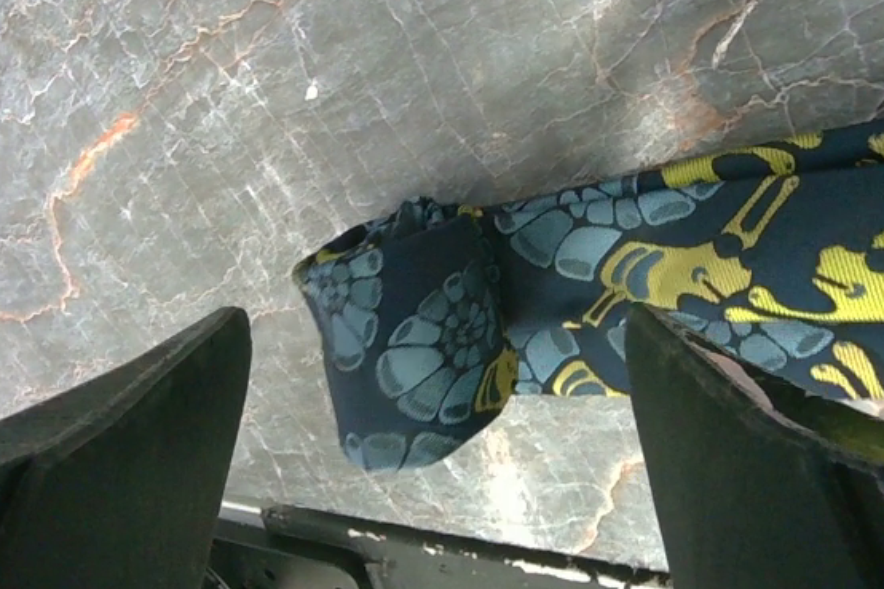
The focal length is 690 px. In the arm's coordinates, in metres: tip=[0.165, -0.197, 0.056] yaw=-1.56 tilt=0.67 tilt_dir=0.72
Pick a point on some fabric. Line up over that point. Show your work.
Fabric: pixel (876, 254)
Going straight down, the gripper lands at: (434, 322)
Offset right in the picture ≈ 0.081 m
Offset up in the picture ≈ 0.020 m
Picture right, in the arm's axes = (cos(yaw), sin(yaw)) = (cos(-1.56), sin(-1.56)) = (0.011, -1.000)
Picture up, in the arm's axes = (-sin(yaw), cos(yaw)) = (1.000, 0.011)
Move = offset right × picture right + offset up × picture up = 0.081 × (0.011, -1.000) + 0.020 × (1.000, 0.011) = (0.021, -0.081) m
Target = tip + move = (0.165, -0.197) + (0.021, -0.081) = (0.186, -0.278) m
Length of the move = √(0.021² + (-0.081)²) = 0.084 m
Lined up before the move (within 0.02 m)? 0.084 ≥ 0.02, so no
